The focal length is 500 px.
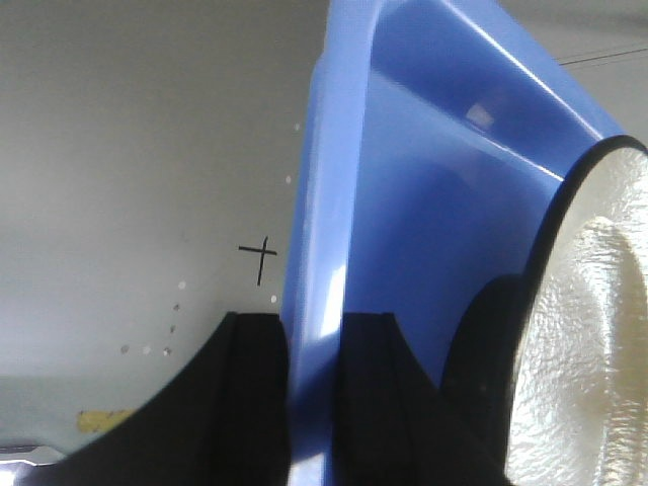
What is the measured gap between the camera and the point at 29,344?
2.946 feet

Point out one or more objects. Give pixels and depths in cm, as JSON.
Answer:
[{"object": "blue wall", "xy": [314, 252], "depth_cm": 10.6}, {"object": "disk", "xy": [587, 354], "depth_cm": 23.2}]

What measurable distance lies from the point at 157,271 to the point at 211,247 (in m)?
0.153

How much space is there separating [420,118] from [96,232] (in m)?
1.019

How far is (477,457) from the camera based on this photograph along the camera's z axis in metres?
0.065

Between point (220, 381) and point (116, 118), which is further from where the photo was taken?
point (116, 118)

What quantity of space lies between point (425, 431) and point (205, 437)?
0.030m

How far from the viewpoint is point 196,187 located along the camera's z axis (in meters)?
1.247

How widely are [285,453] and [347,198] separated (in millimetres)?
55

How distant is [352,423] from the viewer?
0.071 metres

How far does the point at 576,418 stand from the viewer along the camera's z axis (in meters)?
0.225

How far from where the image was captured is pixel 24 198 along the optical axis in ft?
3.252

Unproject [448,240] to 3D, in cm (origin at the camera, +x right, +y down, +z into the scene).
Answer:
(6.0, 0.9, 22.1)

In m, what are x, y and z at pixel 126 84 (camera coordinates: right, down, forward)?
(-0.417, -0.305, 1.121)

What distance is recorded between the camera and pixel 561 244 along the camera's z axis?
6.02 inches

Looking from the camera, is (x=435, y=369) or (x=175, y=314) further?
(x=175, y=314)

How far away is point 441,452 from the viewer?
65 millimetres

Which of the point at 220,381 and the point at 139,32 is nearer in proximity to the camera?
the point at 220,381
